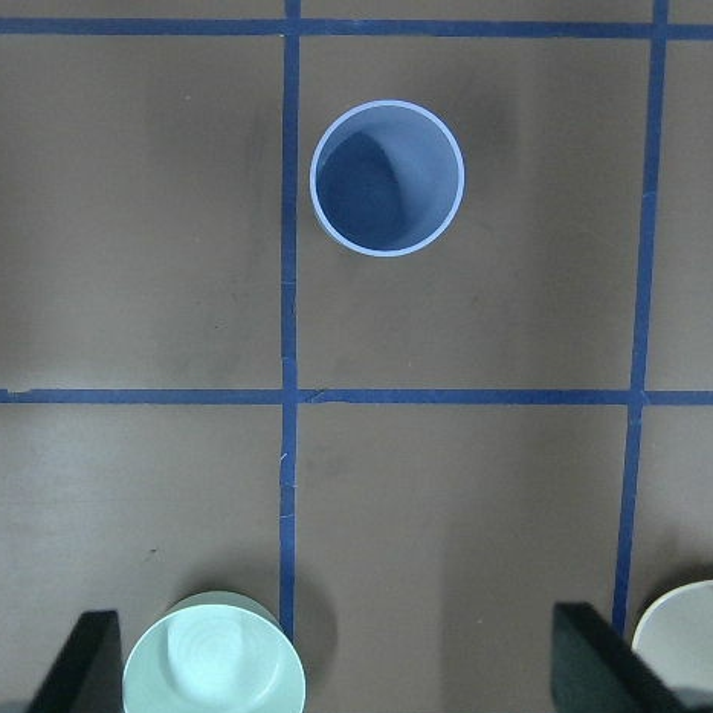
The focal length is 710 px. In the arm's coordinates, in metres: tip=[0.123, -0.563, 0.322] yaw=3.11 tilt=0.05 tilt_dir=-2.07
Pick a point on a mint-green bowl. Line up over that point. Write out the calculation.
Mint-green bowl: at (214, 669)
Where the gripper would land: (291, 423)
Error right in the picture ≈ -0.058 m
Error up in the picture ≈ -0.177 m
Picture right, in the arm's axes = (cos(yaw), sin(yaw)) = (cos(3.11), sin(3.11)) = (-1.000, 0.032)
Picture up, in the arm's axes = (-sin(yaw), cos(yaw)) = (-0.032, -1.000)
Move = error right × picture right + error up × picture up = -0.058 × (-1.000, 0.032) + (-0.177) × (-0.032, -1.000) = (0.064, 0.175) m
Goal = tip + move = (0.123, -0.563) + (0.064, 0.175) = (0.187, -0.388) m
Distance to move = √(0.064² + 0.175²) = 0.186 m
Lined up to begin with (within 0.02 m)? 0.186 ≥ 0.02, so no
